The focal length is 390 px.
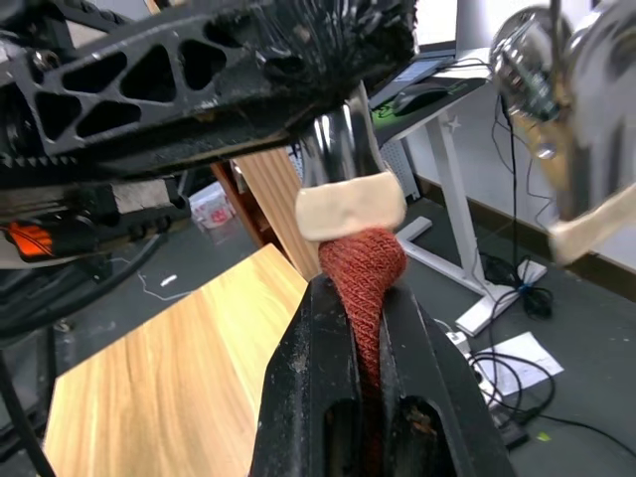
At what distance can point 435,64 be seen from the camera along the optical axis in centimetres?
94.9

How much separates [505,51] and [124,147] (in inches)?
3.40

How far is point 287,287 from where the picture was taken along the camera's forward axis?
0.426 meters

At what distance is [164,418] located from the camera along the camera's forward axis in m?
0.342

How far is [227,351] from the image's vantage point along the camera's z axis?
382 millimetres

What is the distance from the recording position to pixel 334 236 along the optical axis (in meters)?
0.075

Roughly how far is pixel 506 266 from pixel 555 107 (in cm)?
112.2

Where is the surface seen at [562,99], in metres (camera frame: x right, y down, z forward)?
(0.056, -0.031, 0.088)

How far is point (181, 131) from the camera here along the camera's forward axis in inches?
3.11

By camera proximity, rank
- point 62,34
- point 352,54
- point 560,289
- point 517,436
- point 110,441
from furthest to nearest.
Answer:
1. point 560,289
2. point 517,436
3. point 110,441
4. point 62,34
5. point 352,54

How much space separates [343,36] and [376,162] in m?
0.024

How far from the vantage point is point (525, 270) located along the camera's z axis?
1065 mm

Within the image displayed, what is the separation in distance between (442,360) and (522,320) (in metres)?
1.065

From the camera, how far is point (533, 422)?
81.0 centimetres

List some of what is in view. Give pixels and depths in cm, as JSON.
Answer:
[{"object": "rust red sock", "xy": [364, 273], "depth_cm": 7.2}]

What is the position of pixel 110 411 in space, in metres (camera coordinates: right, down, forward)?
(-0.205, 0.177, 0.376)

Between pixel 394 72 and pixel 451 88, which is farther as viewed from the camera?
pixel 451 88

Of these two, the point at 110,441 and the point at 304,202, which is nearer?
the point at 304,202
